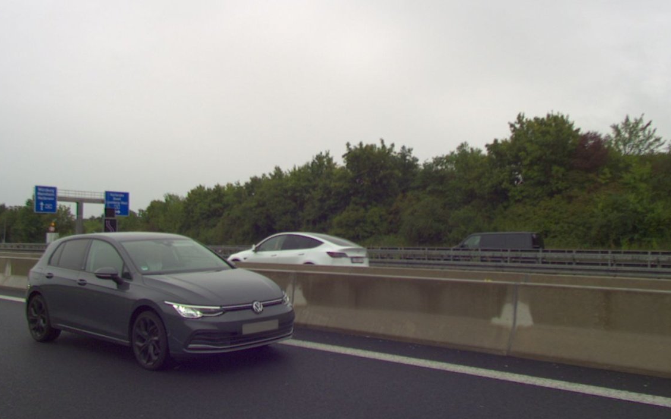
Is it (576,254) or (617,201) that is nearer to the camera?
(576,254)

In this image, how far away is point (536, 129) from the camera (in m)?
53.3

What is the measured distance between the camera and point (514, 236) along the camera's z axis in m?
50.1

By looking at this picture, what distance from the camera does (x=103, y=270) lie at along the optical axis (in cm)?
853

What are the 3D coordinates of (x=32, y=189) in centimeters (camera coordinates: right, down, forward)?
(-4016, -261, 7692)

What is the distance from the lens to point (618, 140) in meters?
48.4

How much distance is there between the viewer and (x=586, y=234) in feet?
149

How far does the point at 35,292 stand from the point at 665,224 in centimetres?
4359

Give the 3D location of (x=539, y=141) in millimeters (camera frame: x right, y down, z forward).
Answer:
(17187, -5574, 51102)

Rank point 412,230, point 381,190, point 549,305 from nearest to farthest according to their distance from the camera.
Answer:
point 549,305 < point 412,230 < point 381,190

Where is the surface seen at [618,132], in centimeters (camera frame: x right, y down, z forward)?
(2251, -593, 4845)

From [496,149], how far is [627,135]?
1081cm

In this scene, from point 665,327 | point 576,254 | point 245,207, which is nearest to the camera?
point 665,327

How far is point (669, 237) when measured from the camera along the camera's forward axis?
1645 inches

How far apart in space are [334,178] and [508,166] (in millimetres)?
21245

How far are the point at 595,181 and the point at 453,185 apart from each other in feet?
43.0

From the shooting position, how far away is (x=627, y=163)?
4735 centimetres

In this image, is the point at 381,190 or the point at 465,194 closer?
the point at 465,194

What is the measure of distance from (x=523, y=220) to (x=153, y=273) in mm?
46626

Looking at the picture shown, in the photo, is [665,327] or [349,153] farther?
[349,153]

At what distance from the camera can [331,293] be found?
342 inches

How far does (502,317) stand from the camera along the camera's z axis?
23.1 feet

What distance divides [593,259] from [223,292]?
17295mm
